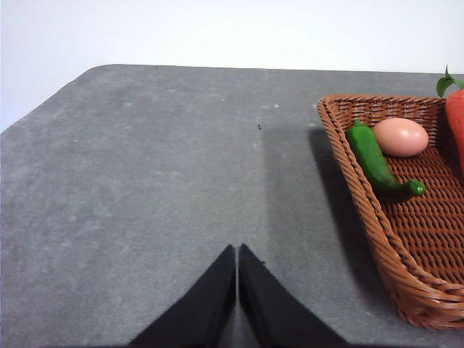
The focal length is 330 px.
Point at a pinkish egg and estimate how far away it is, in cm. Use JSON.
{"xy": [402, 138], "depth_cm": 37.3}
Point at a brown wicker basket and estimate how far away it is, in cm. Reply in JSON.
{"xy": [415, 235], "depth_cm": 28.5}
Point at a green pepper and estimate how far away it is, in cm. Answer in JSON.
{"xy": [387, 188], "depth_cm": 29.3}
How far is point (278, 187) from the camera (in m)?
0.360
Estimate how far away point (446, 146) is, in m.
0.401
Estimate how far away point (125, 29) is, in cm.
70.4
